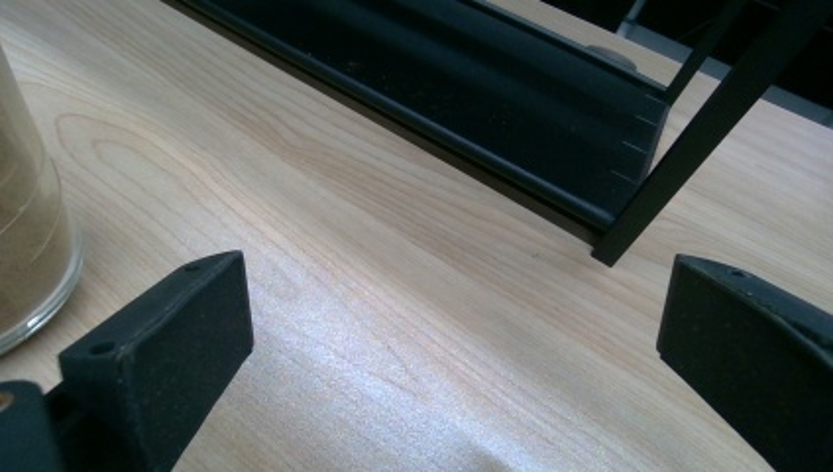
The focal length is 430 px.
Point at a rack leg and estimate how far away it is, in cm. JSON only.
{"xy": [678, 158], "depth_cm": 19.3}
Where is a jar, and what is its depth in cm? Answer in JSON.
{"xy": [28, 235], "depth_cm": 13.0}
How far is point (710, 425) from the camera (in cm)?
18.6
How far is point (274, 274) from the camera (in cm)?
18.8
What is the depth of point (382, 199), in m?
0.237
